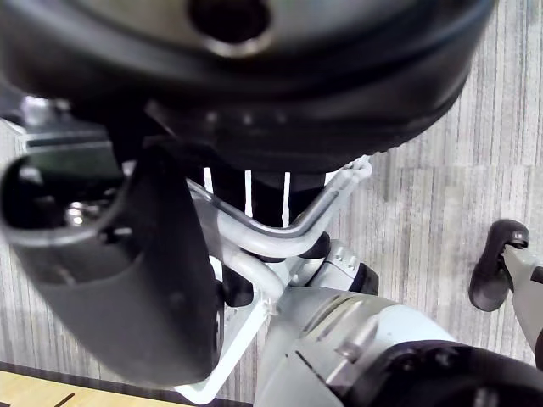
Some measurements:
**Question:** Need the camera-distance difference: the spot at pixel [407, 220] minus the spot at pixel [305, 144]. Roughly is fine.
**Answer:** Roughly 53 cm

**Question:** So is the spot at pixel [435, 125] further from the camera than 100 cm, would you say?
**Answer:** No

**Question:** What depth would a depth sensor at the camera report for the spot at pixel [291, 86]? Roughly is fine.
**Answer:** Roughly 5 cm

**Question:** What's the z-distance of the spot at pixel [324, 349] from the camera? Roughly is fine.
**Answer:** Roughly 10 cm

**Question:** What's the range from the camera to the spot at pixel [465, 127]? Roughly is fine.
**Answer:** Roughly 54 cm

**Question:** Distance of the spot at pixel [50, 337] from the lens? Roughly is fine.
**Answer:** Roughly 62 cm

**Question:** Give the 3D distance separating the spot at pixel [291, 86] and the spot at pixel [465, 127]. Roughly is fine.
**Answer:** Roughly 65 cm

